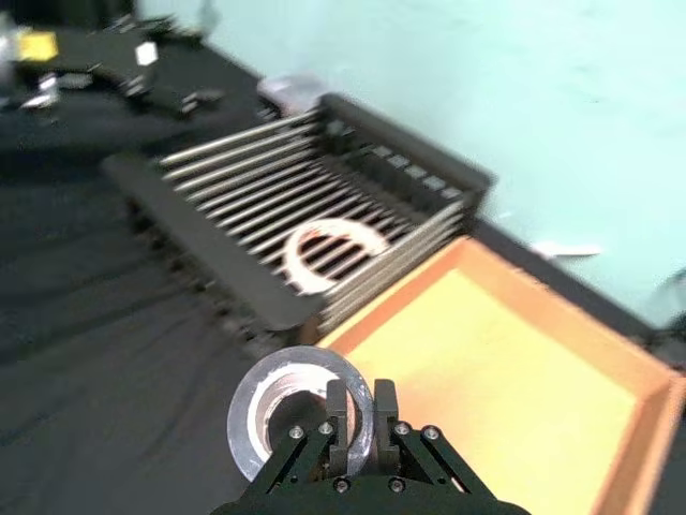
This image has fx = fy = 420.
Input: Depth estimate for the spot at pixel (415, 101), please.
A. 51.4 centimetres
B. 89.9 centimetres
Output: A.
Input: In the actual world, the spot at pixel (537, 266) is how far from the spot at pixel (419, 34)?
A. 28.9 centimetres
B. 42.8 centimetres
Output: A.
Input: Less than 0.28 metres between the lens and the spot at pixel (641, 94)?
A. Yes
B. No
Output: B.
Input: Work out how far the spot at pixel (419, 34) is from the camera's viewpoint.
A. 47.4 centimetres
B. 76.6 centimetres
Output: A.
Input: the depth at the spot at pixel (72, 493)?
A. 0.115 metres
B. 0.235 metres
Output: B.
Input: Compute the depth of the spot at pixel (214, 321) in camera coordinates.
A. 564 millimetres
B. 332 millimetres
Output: B.
